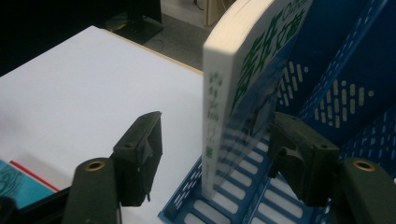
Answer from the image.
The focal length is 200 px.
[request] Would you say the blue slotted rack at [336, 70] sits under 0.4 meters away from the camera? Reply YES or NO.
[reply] YES
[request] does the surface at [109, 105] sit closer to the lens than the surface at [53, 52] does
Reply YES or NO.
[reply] YES
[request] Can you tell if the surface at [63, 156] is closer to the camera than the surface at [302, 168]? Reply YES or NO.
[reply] NO
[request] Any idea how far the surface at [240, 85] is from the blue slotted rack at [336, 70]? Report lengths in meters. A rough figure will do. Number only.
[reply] 0.09
